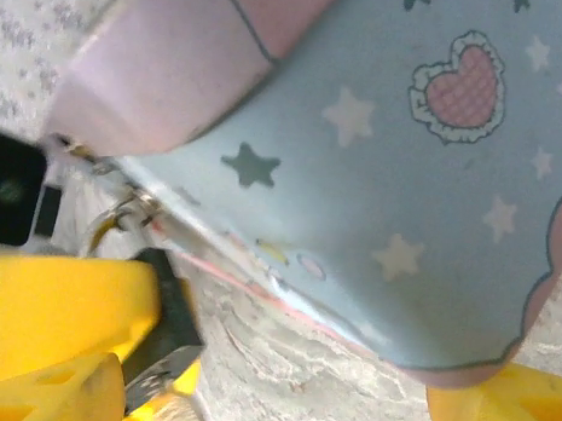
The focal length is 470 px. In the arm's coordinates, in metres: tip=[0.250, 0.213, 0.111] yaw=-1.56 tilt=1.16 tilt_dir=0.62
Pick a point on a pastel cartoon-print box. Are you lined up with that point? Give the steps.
Pastel cartoon-print box: at (411, 115)
Where the gripper would land if lowered vertically: (522, 377)
Offset right in the picture ≈ 0.046 m (measured in the arm's xy plane; from this camera angle, the point appears left of the landing spot)
Offset up in the picture ≈ 0.032 m
Picture right, in the arm's axes = (cos(yaw), sin(yaw)) = (cos(-1.56), sin(-1.56)) = (0.011, -1.000)
Picture up, in the arm's axes = (-sin(yaw), cos(yaw)) = (1.000, 0.011)
Move = offset right * picture right + offset up * picture up = 0.046 * (0.011, -1.000) + 0.032 * (1.000, 0.011) = (0.033, -0.046) m
Target = tip + move = (0.250, 0.213) + (0.033, -0.046) = (0.283, 0.167) m
Distance to move = sqrt(0.033^2 + (-0.046)^2) = 0.057 m
Lined up (within 0.02 m)? 0.057 >= 0.02, so no
